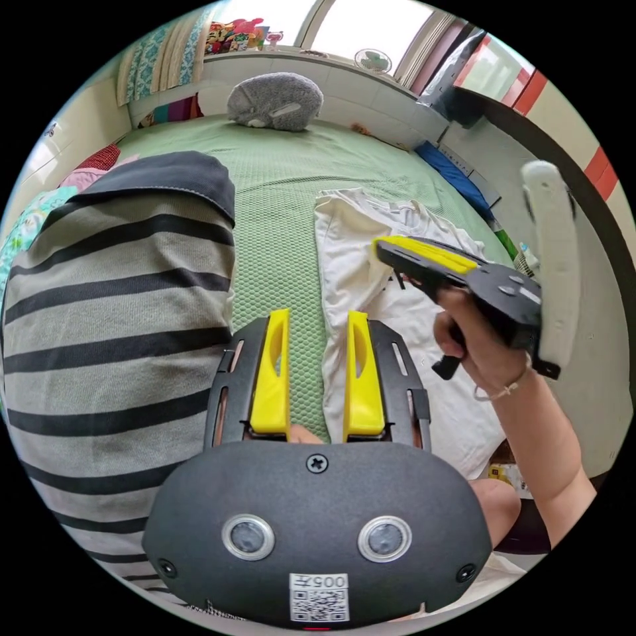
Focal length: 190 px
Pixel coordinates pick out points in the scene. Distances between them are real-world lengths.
**Measure the straight-line distance from pixel <366, 264> to pixel <182, 273>. Tell me briefly.**
My estimate is 25.1 centimetres.

**What's the camera's distance to pixel <254, 300>? Tell me briefly.**
Its depth is about 21.7 centimetres.

**What is the distance between the camera and pixel <240, 271>? Tell me briefly.**
About 22.3 centimetres from the camera.

